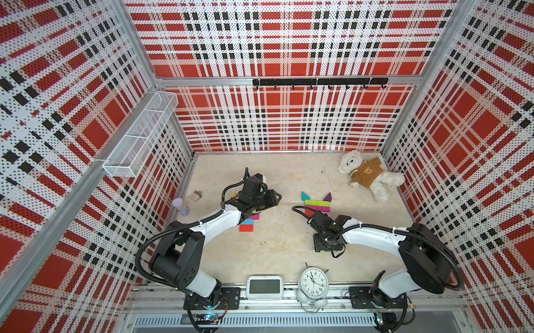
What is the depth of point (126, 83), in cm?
76.2
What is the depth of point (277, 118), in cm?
111.1
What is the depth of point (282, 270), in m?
0.817
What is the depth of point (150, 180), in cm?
90.0
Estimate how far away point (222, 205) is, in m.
0.612
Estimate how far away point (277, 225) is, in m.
0.939
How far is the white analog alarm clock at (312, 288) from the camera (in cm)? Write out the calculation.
Physical size: about 10.9 cm
Edge pixels: (297, 287), (328, 288)
Apparent size = sqrt((328 - 297)^2 + (288 - 287)^2) = 31 px
Focal length: about 200 px
Distance = focal length * physical size / apparent size = 200 * 10.9 / 31 = 70.3 cm
